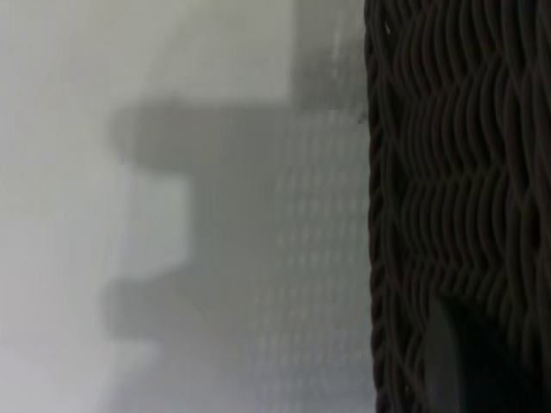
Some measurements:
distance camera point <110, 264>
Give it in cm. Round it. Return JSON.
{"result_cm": 25}
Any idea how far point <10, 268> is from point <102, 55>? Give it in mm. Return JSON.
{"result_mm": 104}
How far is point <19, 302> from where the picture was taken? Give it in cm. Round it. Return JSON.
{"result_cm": 24}
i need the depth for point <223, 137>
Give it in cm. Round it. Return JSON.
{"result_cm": 25}
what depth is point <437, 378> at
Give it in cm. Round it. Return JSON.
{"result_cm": 11}
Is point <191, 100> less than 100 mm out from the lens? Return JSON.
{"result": false}
